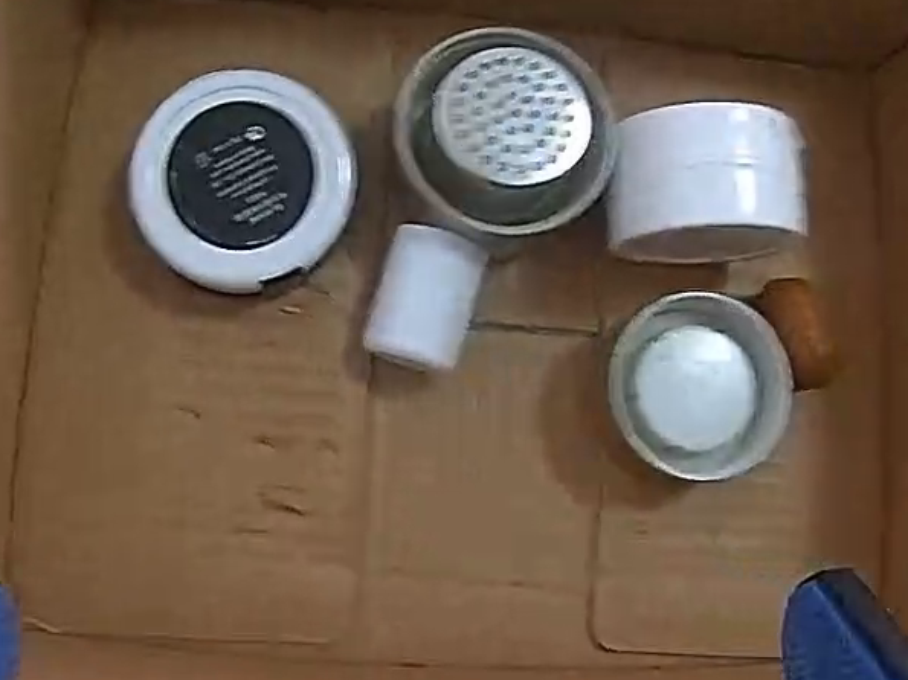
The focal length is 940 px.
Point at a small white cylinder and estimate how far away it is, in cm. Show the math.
Position in the image: (425, 298)
Edges: (404, 367), (446, 230)
Size in the image = sqrt((446 - 404)^2 + (367 - 230)^2) = 143 px
Actual size: about 4.7 cm
Distance from the camera = focal length * actual size / size in the image = 940 * 4.7 / 143 = 30.9 cm
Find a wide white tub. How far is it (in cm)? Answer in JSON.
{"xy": [707, 179], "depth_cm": 27.4}
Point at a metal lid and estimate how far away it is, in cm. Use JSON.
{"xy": [696, 389], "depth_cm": 30.2}
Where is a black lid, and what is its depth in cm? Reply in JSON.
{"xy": [241, 179], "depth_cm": 30.0}
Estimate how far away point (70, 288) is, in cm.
31.7
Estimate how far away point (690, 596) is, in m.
0.312
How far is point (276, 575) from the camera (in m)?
0.304
